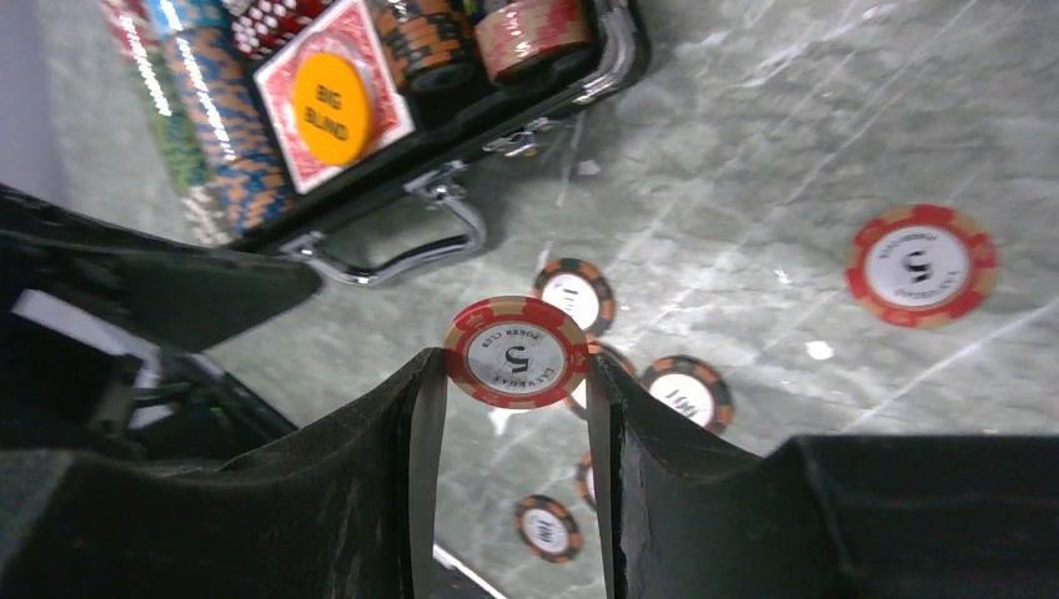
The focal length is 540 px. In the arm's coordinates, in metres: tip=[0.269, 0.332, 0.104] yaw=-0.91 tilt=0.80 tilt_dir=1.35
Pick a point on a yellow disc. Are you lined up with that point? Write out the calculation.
Yellow disc: pixel (332, 100)
Spot straight below the gripper: (518, 364)
Offset right in the picture: about -0.136 m
Offset up in the picture: about 0.076 m
Picture right, in the arm's axes = (cos(yaw), sin(yaw)) = (cos(-0.91), sin(-0.91)) = (0.614, -0.790)
Picture up, in the arm's axes = (-sin(yaw), cos(yaw)) = (0.790, 0.614)
Move = offset right * picture right + offset up * picture up = -0.136 * (0.614, -0.790) + 0.076 * (0.790, 0.614) = (-0.023, 0.154) m
Target = tip + move = (0.269, 0.332) + (-0.023, 0.154) = (0.246, 0.486) m
Distance to move = sqrt((-0.023)^2 + 0.154^2) = 0.156 m
Lined up (within 0.02 m)? 0.156 >= 0.02, so no
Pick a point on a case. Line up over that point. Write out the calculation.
Case: pixel (417, 167)
Spot straight below the gripper: (518, 364)
Offset right in the picture: about -0.089 m
Offset up in the picture: about 0.048 m
Picture right, in the arm's axes = (cos(yaw), sin(yaw)) = (cos(-0.91), sin(-0.91)) = (0.614, -0.790)
Picture up, in the arm's axes = (-sin(yaw), cos(yaw)) = (0.790, 0.614)
Move = offset right * picture right + offset up * picture up = -0.089 * (0.614, -0.790) + 0.048 * (0.790, 0.614) = (-0.017, 0.100) m
Target = tip + move = (0.269, 0.332) + (-0.017, 0.100) = (0.252, 0.432) m
Distance to move = sqrt((-0.017)^2 + 0.100^2) = 0.101 m
Already lined up (within 0.02 m)? 0.101 >= 0.02, so no
